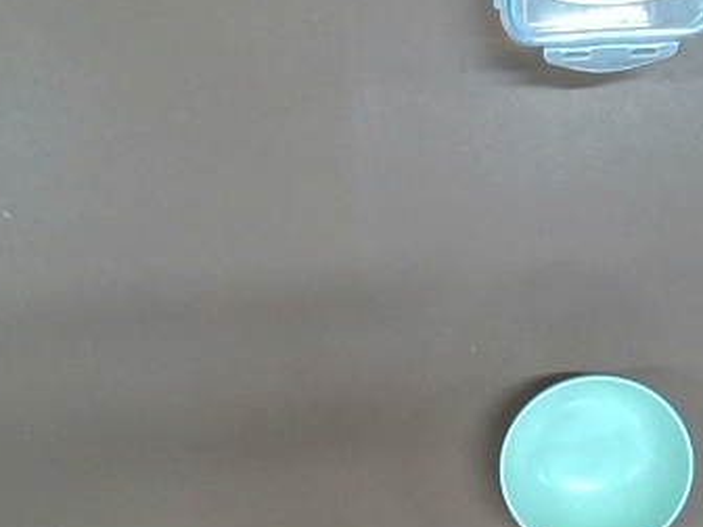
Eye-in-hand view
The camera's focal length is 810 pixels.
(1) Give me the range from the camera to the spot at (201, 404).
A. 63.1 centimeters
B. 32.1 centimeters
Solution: A. 63.1 centimeters
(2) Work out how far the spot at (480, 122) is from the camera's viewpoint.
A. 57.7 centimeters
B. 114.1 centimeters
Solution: A. 57.7 centimeters
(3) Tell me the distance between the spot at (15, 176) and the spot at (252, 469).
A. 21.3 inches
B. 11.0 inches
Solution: B. 11.0 inches
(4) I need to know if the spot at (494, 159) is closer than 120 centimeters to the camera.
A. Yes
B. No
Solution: A. Yes
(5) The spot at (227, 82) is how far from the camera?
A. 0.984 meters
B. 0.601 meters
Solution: B. 0.601 meters
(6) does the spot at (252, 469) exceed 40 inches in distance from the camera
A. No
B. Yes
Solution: A. No
